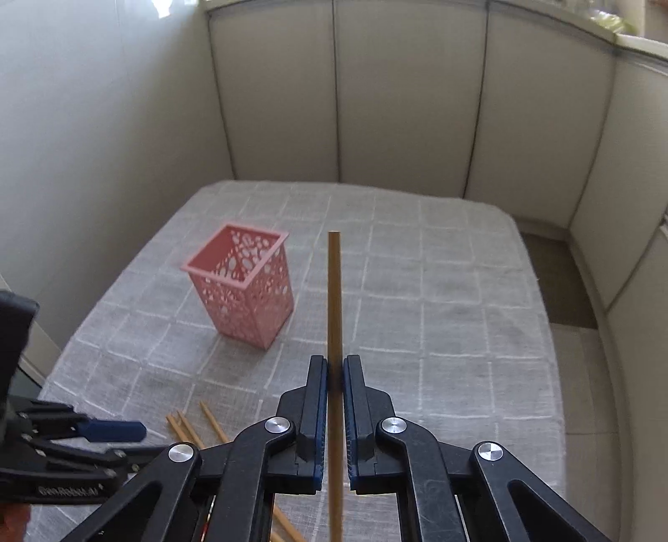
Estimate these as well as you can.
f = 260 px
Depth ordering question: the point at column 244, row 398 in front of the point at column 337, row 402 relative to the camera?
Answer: No.
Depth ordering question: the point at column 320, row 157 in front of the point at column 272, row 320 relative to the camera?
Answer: No.
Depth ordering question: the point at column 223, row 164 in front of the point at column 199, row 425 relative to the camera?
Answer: No.
